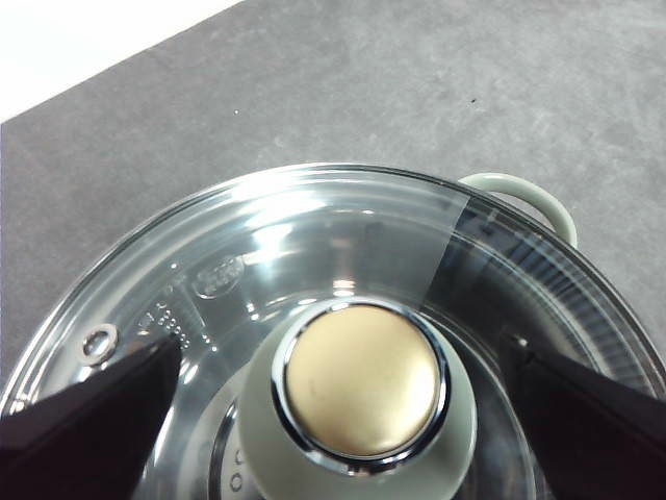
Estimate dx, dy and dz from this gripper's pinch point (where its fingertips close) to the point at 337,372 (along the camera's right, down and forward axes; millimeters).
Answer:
(-1, 5, -8)

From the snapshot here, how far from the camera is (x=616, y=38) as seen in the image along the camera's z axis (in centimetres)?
52.0

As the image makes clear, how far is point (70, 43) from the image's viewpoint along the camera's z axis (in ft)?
1.433

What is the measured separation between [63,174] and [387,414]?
0.391 metres

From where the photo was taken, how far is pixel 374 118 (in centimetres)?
44.8

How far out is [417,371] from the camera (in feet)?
0.411

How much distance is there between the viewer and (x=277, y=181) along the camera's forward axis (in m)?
0.228

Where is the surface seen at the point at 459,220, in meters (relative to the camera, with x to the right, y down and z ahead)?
(0.056, -0.014, 0.225)

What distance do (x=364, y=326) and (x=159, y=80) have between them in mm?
430

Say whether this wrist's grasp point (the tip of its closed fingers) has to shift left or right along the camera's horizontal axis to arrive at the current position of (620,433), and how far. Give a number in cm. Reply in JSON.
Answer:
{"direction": "right", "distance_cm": 5.0}

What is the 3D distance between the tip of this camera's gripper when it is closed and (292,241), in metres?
0.105

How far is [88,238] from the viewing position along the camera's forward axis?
37.0 centimetres

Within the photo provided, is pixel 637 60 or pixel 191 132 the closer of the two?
pixel 191 132

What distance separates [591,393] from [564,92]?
455mm

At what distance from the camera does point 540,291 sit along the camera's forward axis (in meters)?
0.213

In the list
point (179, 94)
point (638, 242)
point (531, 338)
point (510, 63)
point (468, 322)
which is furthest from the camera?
point (510, 63)

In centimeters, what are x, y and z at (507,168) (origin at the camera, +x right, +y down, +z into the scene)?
(14.7, -7.3, 41.7)

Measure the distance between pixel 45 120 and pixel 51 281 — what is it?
179 mm

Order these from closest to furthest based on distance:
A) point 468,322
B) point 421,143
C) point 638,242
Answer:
point 468,322
point 638,242
point 421,143

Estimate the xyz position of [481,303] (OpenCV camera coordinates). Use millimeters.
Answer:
(69, 26, 234)

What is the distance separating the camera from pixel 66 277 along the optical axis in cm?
35.2

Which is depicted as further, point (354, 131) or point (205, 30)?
point (205, 30)

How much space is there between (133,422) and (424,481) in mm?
76

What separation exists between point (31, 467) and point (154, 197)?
34.1cm

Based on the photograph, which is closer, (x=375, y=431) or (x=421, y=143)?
(x=375, y=431)

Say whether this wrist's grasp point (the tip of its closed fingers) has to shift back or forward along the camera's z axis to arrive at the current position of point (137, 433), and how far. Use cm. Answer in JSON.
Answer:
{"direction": "back", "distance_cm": 2.6}

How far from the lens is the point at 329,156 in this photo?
0.421 metres
